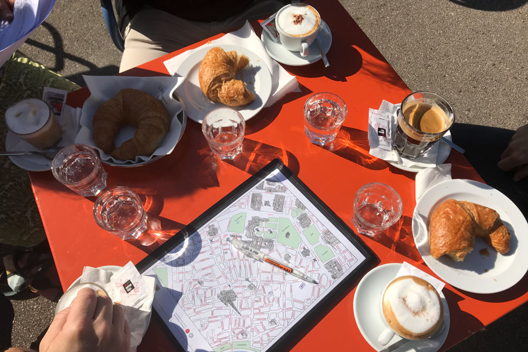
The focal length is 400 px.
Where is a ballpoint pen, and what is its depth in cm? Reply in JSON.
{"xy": [268, 260], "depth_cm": 63.0}
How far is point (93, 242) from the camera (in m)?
0.65
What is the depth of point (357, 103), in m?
0.75
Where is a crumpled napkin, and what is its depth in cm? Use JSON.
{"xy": [254, 47], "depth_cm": 79.5}
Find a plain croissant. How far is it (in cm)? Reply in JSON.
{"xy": [465, 229], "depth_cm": 60.0}
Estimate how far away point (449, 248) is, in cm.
59.0
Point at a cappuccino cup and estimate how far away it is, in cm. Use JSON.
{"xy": [410, 310], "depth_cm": 53.4}
